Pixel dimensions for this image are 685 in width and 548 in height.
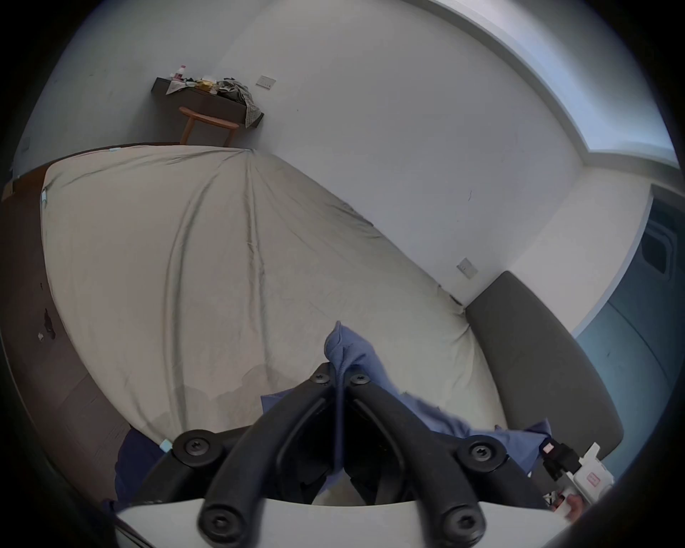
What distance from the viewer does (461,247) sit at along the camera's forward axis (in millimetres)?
1370

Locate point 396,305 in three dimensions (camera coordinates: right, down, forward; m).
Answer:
(0.198, 0.114, 0.730)

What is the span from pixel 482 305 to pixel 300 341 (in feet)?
4.974

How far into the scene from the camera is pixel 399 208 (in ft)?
4.471

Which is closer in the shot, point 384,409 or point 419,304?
point 384,409

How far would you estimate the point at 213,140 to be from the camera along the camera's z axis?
1.051 metres

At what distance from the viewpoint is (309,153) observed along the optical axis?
4.305 ft

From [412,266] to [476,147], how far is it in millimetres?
1000

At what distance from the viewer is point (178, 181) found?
0.434 m

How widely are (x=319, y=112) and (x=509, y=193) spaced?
60.37 inches

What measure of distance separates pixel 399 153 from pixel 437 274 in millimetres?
952

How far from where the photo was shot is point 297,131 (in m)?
1.248

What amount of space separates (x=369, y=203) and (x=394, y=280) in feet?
2.384

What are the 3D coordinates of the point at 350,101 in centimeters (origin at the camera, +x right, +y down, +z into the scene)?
(5.2, -122.4, 108.6)

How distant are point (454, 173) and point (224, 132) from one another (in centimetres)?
162.5

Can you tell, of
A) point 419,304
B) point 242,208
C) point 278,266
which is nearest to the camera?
point 278,266

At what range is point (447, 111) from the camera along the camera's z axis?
0.975 meters

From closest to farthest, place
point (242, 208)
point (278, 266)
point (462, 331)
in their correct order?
point (278, 266) < point (242, 208) < point (462, 331)

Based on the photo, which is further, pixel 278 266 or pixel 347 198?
pixel 347 198

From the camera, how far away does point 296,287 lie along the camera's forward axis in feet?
1.532

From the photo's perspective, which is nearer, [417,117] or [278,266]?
[278,266]

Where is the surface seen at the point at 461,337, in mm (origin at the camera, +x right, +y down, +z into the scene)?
(666, 348, 978)

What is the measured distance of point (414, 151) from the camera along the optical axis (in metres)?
1.164
